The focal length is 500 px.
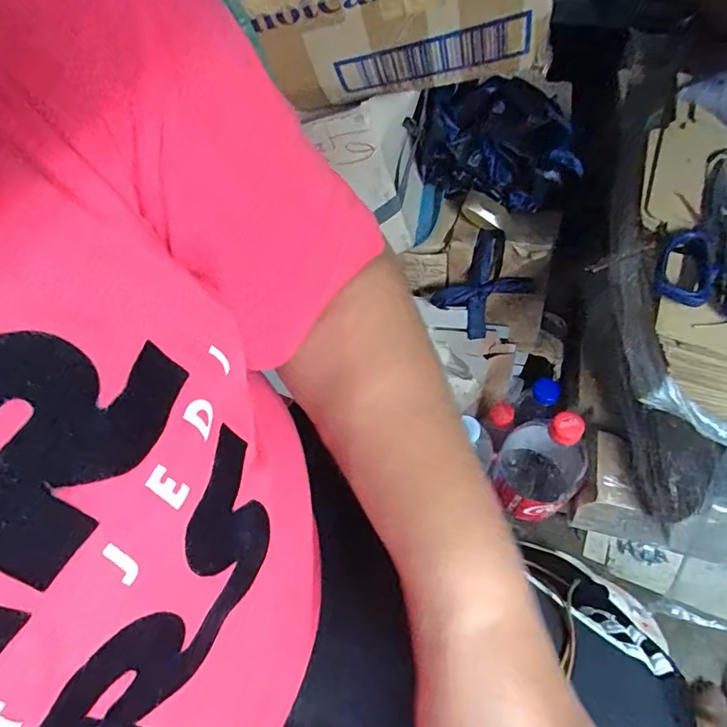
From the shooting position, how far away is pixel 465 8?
1.236 feet

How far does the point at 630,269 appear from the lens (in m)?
0.404

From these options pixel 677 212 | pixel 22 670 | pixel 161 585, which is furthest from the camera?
pixel 677 212

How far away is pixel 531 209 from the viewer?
1.801 feet

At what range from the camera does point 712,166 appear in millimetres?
429

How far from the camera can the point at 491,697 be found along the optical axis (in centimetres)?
17.7

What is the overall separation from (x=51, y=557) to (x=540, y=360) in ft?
1.923

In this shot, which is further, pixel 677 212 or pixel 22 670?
pixel 677 212

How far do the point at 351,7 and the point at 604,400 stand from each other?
47.6 centimetres

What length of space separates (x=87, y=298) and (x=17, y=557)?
6.8 centimetres

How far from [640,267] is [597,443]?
0.844 ft

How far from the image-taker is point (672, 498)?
19.10 inches

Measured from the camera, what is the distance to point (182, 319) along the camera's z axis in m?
0.164

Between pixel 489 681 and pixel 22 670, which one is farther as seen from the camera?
pixel 489 681

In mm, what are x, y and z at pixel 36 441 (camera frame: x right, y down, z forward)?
(-84, 20, 129)

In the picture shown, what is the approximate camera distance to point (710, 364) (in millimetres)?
350

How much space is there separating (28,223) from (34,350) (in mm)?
32

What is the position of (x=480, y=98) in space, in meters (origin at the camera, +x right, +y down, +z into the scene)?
(0.115, -0.261, 0.495)

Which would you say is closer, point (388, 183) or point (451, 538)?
point (451, 538)

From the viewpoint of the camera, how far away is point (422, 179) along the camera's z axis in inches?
23.03

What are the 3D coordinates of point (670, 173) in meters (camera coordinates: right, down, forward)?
(0.256, -0.159, 0.419)

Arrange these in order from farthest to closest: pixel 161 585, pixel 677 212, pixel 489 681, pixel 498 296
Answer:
pixel 498 296, pixel 677 212, pixel 489 681, pixel 161 585

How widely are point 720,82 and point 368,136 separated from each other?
33.8 cm
